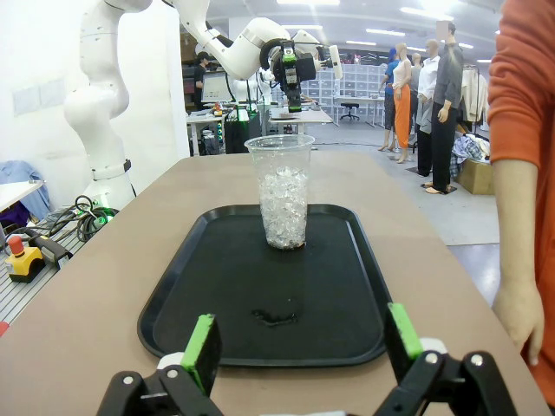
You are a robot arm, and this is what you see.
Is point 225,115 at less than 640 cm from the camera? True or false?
true

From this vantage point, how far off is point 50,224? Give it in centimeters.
80.4 cm

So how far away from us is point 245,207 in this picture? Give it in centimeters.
52.8 cm

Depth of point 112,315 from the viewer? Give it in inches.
12.3 in

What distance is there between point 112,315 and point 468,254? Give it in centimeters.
224.5 cm

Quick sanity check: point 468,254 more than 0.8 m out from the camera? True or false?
true

